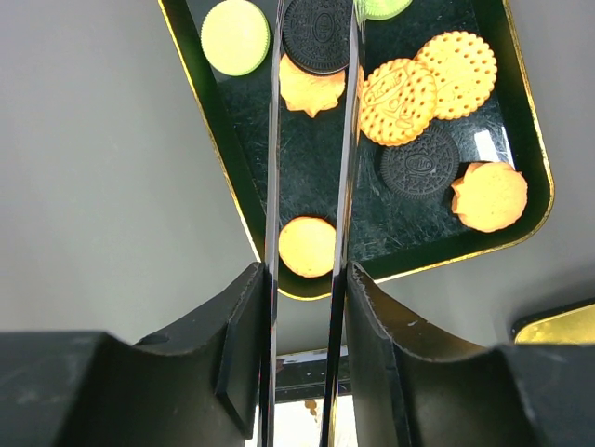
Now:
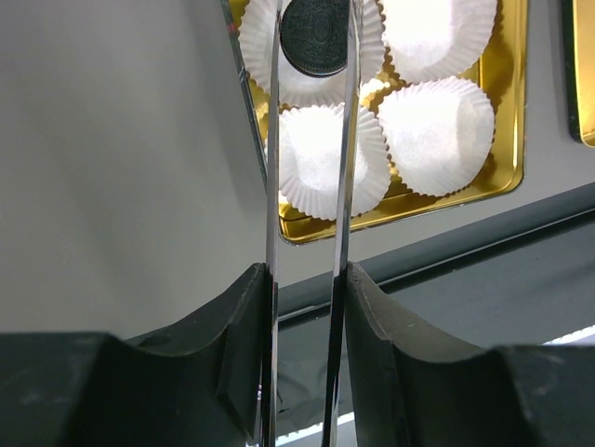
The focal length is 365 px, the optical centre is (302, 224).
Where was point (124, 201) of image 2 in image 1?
out of view
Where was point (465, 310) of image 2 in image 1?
out of view
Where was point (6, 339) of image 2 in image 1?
on the gripper
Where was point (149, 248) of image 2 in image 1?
out of view
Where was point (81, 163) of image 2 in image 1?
out of view
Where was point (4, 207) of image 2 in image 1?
out of view
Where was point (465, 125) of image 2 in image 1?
out of view
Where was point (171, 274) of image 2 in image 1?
out of view
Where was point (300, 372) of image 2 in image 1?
out of view
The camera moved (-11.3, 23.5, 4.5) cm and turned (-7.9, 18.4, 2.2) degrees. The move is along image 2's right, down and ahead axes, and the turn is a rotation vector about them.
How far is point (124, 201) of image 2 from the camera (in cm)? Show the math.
Match in image 1: out of view, so can't triangulate
Estimated depth ~ 26.5 cm
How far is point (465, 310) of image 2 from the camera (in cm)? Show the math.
Match in image 1: out of view, so can't triangulate
Estimated depth ~ 33.9 cm
